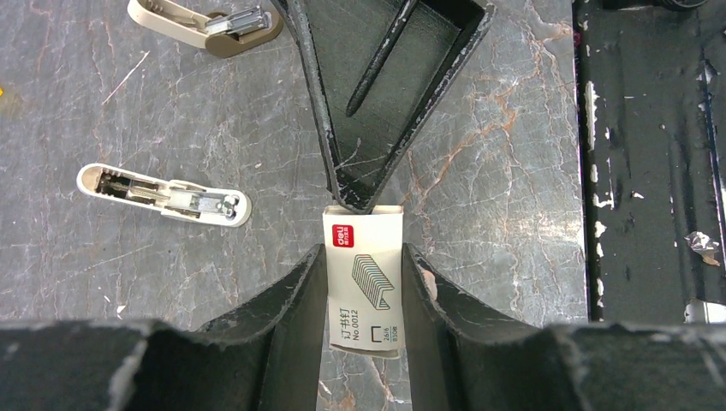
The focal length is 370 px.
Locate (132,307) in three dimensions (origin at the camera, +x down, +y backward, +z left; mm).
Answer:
(79, -287, 185)

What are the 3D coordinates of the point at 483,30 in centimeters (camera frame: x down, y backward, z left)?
(-5.4, -11.3, -3.5)

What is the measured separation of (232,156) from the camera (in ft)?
0.971

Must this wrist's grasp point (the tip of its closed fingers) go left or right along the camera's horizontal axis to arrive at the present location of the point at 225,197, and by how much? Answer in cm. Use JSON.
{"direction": "left", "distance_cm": 10.5}

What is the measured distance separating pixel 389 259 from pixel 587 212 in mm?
146

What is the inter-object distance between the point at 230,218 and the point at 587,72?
26.2cm

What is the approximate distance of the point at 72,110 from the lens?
0.364 meters

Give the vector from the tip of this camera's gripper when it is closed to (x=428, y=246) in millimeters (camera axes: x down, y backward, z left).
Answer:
(7, -87, -40)

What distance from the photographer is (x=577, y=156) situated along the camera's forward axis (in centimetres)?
22.5

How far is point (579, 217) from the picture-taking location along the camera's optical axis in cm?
21.6

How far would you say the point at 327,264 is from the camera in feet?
0.458

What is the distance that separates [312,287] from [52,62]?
47.0 cm

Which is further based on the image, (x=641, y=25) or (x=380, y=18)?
(x=641, y=25)

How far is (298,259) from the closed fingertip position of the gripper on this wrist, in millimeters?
120

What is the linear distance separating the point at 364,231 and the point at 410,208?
4.54 inches

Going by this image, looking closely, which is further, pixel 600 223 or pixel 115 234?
pixel 115 234

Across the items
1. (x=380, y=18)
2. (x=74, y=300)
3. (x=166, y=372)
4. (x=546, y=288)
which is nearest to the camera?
(x=166, y=372)

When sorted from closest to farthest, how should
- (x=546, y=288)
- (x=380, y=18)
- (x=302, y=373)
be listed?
(x=302, y=373), (x=380, y=18), (x=546, y=288)

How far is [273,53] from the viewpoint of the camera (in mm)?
311

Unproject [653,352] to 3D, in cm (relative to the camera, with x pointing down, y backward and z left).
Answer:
(1.3, -3.2, -2.5)

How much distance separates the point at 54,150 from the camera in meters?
0.356

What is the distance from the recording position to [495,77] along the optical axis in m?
0.252

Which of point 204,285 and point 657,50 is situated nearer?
point 657,50

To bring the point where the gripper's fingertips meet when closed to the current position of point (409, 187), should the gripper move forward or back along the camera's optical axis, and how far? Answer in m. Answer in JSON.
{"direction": "forward", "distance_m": 0.100}

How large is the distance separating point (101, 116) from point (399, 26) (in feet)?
1.161

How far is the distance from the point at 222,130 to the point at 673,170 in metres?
0.313

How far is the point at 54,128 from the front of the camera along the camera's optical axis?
36.5 cm
